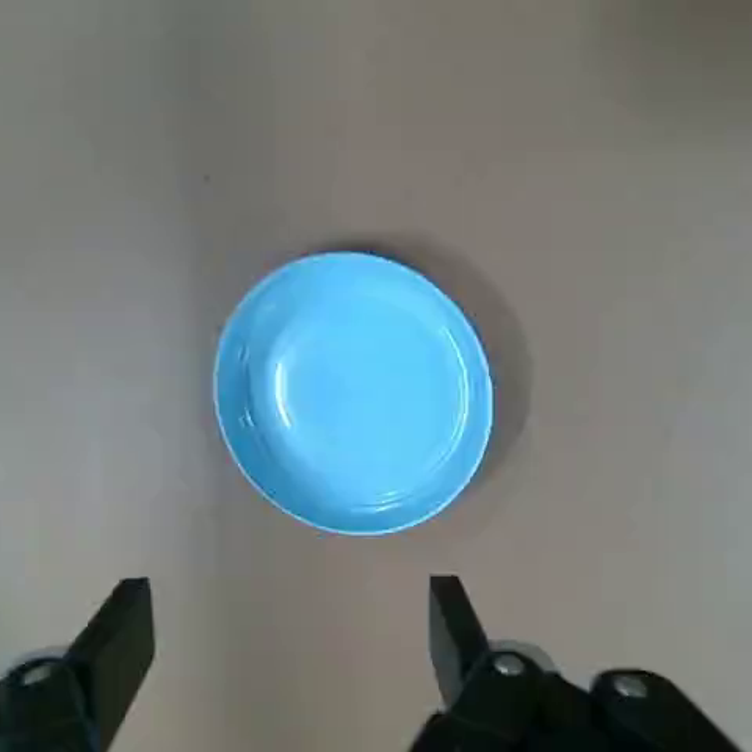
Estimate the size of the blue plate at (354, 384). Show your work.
Physical size ≈ 19.4 cm
Opposite edges: (354, 253), (354, 533)
Size in the image = 533 − 253 = 280 px
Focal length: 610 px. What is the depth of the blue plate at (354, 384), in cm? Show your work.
Depth = focal length × physical size ÷ size in the image = 610 × 19.4 ÷ 280 = 42.3 cm
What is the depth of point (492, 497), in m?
0.408
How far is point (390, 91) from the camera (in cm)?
37.5
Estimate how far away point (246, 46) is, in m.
0.399
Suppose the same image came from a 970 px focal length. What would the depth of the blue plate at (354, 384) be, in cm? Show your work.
Depth = focal length × physical size ÷ size in the image = 970 × 19.4 ÷ 280 = 67.2 cm
